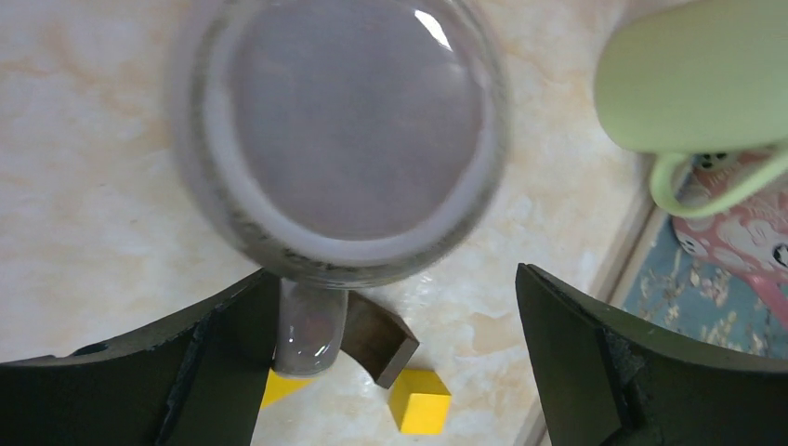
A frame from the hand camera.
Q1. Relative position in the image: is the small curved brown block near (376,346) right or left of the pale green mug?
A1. left

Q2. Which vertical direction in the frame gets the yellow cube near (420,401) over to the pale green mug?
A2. up

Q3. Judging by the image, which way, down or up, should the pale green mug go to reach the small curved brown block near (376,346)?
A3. down

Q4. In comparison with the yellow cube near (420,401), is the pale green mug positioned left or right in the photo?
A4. right

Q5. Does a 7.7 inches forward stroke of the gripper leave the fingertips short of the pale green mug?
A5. no

